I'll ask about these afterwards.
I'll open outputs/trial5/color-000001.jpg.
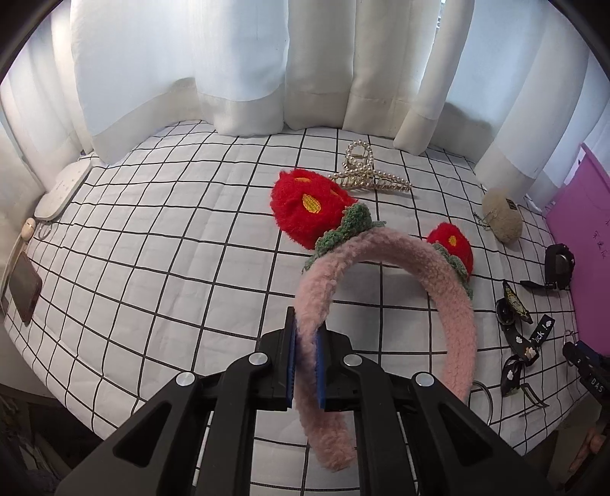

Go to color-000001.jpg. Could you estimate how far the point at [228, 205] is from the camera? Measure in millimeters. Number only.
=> 230
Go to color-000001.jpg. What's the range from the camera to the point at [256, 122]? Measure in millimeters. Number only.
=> 280
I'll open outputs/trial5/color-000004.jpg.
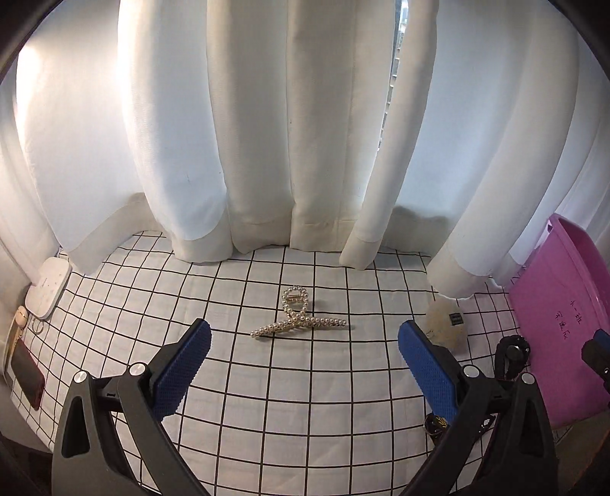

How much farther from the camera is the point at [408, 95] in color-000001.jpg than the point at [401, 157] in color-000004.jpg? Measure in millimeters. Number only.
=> 37
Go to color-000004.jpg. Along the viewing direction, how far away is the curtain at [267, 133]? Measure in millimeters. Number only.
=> 213
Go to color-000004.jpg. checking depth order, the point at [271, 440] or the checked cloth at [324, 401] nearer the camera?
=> point at [271, 440]
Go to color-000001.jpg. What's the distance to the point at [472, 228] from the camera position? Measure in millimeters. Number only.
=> 233
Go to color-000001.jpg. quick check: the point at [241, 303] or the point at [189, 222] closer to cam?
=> point at [241, 303]
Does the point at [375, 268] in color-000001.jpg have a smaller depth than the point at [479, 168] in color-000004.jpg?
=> Yes.
